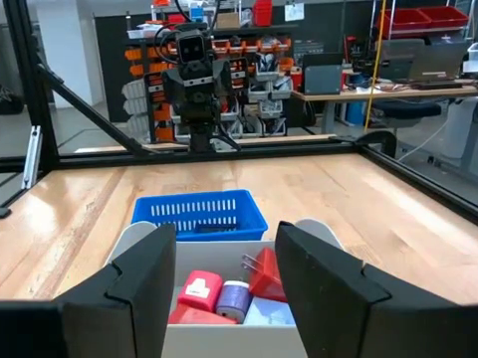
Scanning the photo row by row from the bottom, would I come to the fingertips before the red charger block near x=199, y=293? no
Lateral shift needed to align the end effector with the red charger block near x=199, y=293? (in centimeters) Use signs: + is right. -0.5
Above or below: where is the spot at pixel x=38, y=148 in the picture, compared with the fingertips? above
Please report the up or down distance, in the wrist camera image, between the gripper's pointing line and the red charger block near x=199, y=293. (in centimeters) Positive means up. -14.1
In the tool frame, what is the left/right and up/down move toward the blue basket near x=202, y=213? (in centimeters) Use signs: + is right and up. 0.1, -13.9
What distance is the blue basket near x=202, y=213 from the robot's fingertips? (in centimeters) 32.9
